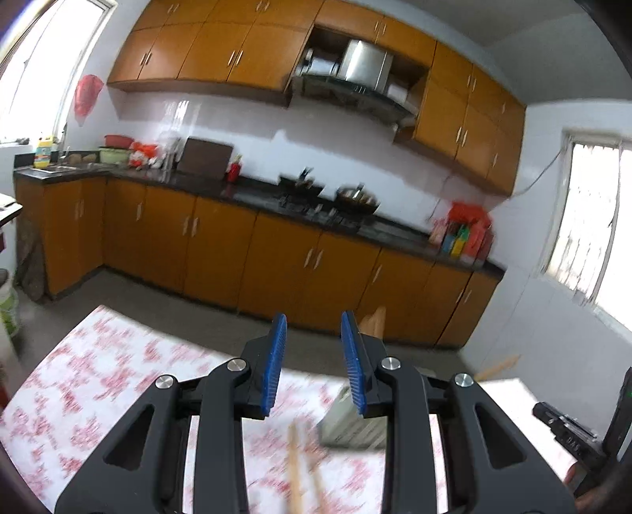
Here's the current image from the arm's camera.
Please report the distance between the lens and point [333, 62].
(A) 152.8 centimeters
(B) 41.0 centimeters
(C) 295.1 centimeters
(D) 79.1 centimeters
A
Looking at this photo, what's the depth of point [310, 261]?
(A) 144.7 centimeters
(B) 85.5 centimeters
A
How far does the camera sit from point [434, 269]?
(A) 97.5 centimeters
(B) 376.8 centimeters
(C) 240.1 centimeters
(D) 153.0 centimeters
D
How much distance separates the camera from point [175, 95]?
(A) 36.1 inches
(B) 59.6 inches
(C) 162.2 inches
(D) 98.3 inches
B
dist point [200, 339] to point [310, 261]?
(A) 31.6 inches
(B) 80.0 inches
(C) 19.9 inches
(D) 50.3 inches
A
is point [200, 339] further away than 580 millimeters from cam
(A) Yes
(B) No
A
